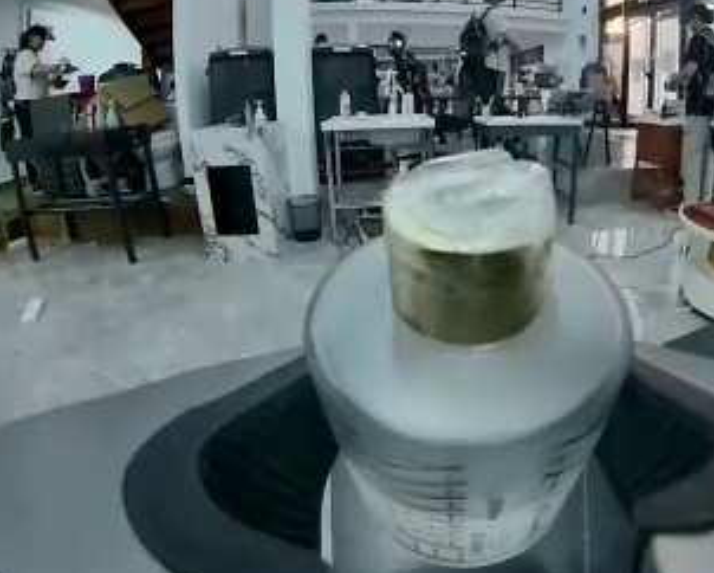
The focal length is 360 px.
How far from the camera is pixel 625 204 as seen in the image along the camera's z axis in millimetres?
2392

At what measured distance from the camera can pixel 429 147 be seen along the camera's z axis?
2.120 meters

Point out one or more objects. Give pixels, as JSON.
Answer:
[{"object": "frosted grey bottle", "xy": [469, 363]}]

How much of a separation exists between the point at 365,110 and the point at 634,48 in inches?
251.32

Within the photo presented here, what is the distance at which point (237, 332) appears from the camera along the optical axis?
5.557 feet

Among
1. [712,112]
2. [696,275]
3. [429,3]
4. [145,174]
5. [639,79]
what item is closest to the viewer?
[696,275]

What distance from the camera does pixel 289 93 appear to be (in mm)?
2163

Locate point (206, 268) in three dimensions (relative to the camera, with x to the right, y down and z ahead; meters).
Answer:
(-0.909, -0.079, 2.230)

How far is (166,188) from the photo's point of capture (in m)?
2.681

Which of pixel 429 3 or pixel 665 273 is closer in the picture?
pixel 665 273

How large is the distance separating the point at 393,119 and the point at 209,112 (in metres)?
1.549

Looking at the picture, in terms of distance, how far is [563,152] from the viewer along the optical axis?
2.337 meters

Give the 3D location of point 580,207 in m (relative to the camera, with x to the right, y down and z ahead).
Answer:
(1.805, -0.577, 2.469)

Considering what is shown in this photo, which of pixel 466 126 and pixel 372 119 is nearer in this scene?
pixel 372 119

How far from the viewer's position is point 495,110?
7.407 ft

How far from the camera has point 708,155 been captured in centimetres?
169.2

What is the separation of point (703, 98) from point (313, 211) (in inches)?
115.69

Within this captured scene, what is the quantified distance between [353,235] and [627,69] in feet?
22.564
